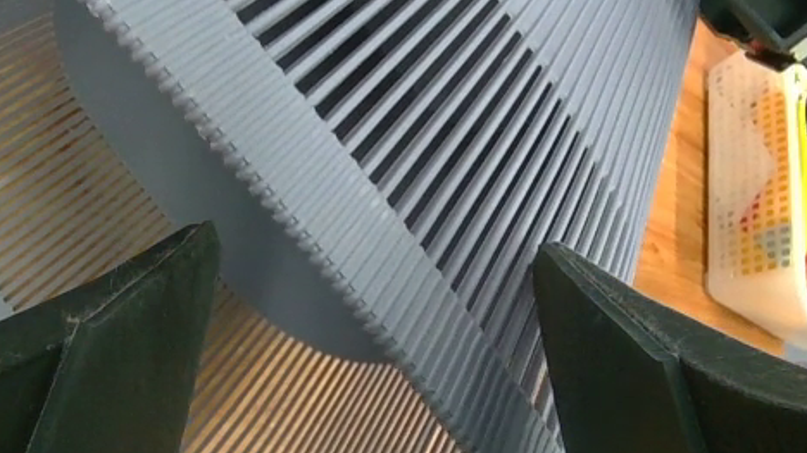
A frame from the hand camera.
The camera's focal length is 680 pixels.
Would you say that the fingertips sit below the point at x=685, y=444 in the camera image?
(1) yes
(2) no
2

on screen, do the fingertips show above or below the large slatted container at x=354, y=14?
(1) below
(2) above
1

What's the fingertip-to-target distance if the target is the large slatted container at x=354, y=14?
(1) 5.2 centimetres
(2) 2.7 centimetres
1

